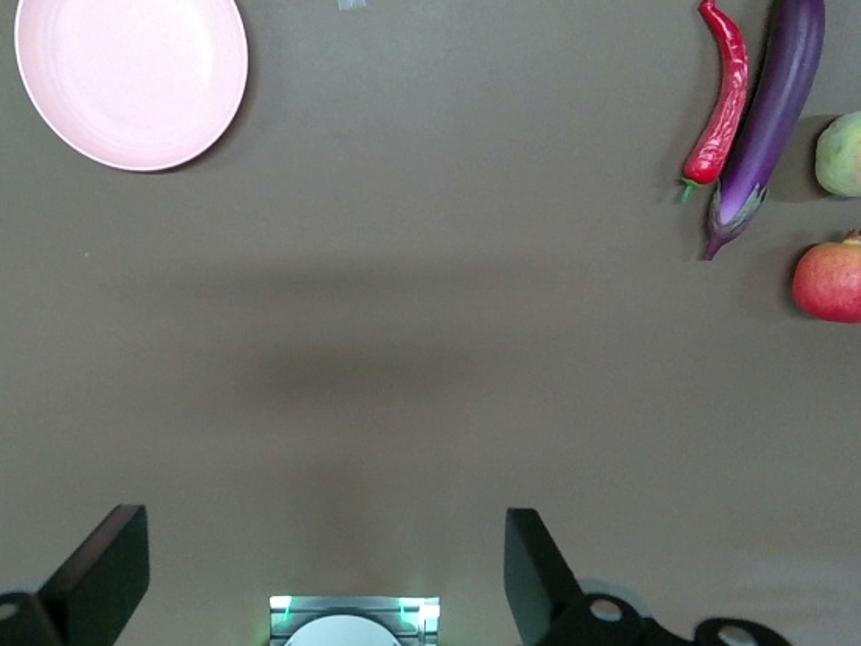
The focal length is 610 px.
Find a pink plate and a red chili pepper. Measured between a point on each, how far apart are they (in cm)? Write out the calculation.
Pink plate: at (131, 39), depth: about 53.2 cm
Red chili pepper: at (702, 167), depth: about 54.7 cm
Offset in the image plane: about 52.6 cm
Depth offset = 54.7 - 53.2 = 1.5 cm
Straight-line distance = sqrt(offset in the image plane^2 + depth offset^2) = sqrt(52.6^2 + 1.5^2) = 52.6 cm
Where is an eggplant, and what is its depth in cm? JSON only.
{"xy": [796, 28], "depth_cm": 50.3}
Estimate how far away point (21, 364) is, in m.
0.62
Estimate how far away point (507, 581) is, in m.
0.14
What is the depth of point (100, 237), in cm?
58.5
